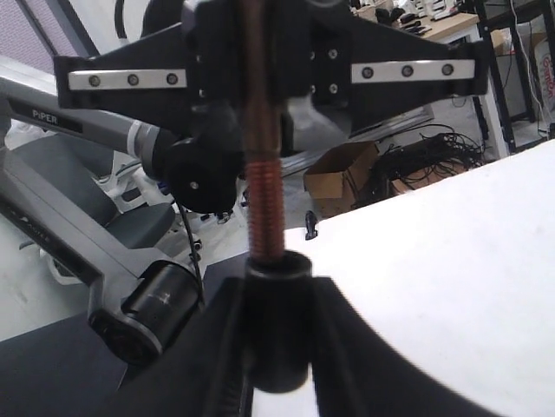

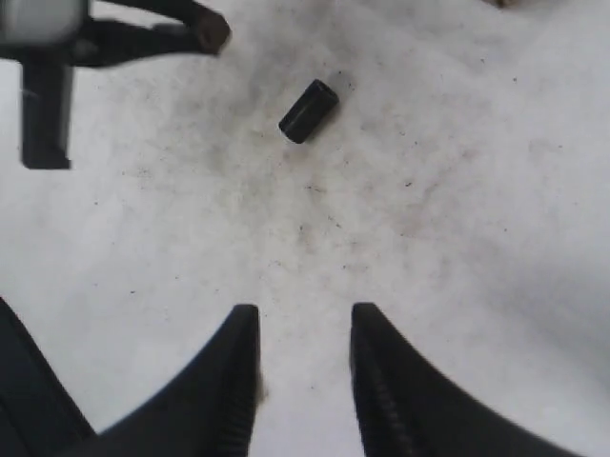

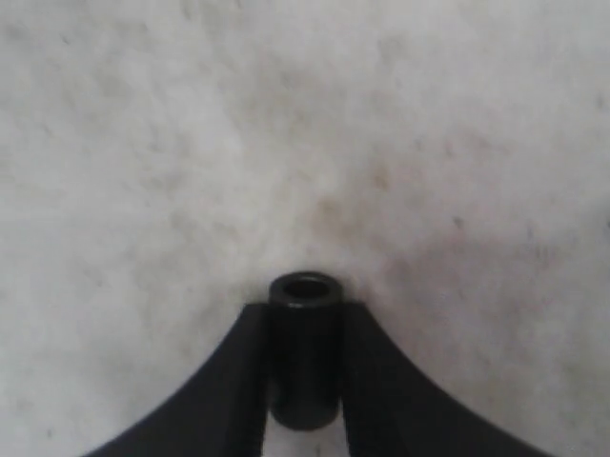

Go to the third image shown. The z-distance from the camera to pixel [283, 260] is 11.9 cm.
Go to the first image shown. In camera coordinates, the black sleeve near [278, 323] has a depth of 10.7 cm.
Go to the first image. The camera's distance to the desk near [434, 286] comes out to 49.2 cm.
